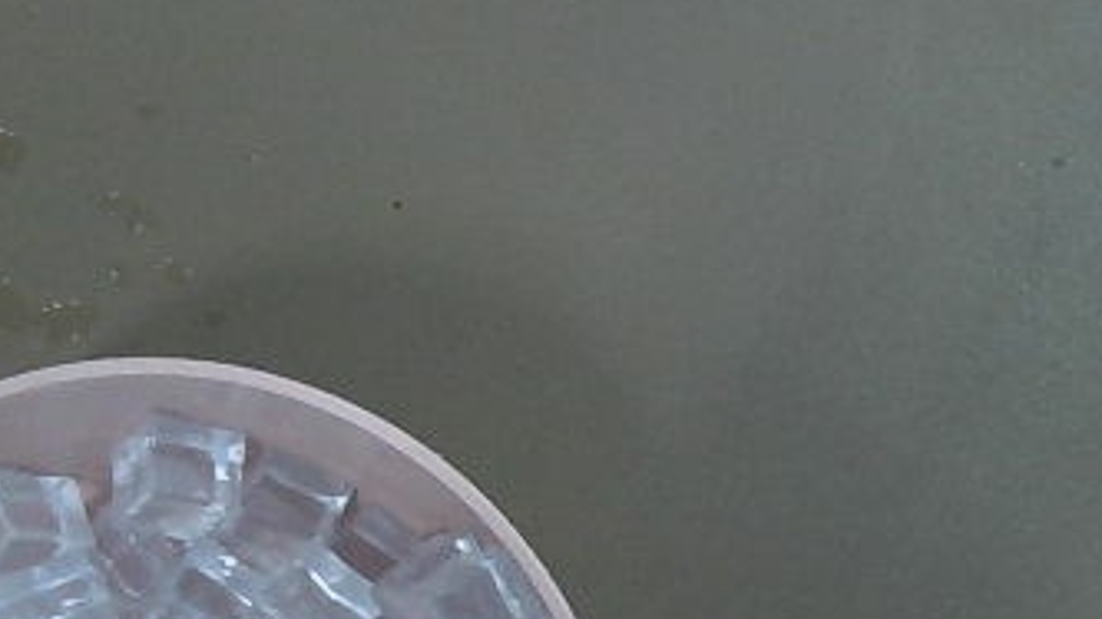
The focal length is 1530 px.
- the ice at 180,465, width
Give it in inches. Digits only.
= 1.0
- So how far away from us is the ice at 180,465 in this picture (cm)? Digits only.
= 33.3
